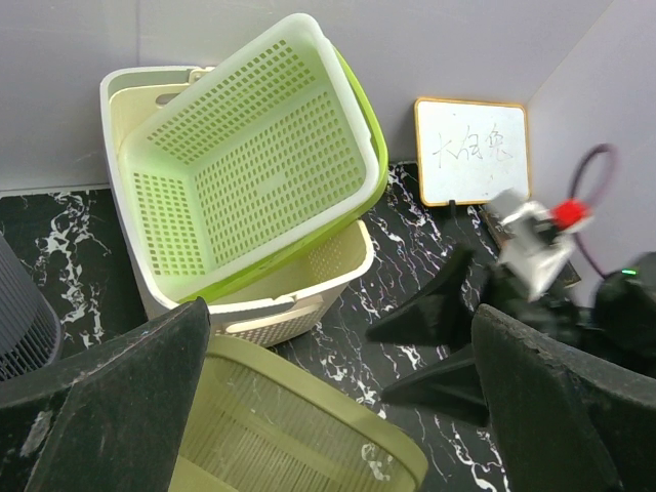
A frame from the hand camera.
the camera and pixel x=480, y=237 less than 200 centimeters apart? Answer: Yep.
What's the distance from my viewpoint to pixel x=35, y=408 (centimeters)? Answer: Roughly 6.4 centimeters from the viewpoint.
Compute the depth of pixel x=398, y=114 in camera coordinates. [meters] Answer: Maybe 0.875 meters.
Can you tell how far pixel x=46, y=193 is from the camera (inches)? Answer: Roughly 26.5 inches.
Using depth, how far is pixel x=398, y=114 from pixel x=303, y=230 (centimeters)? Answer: Around 49.0 centimeters, point to point.
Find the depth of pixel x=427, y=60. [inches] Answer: I'd say 30.9 inches.
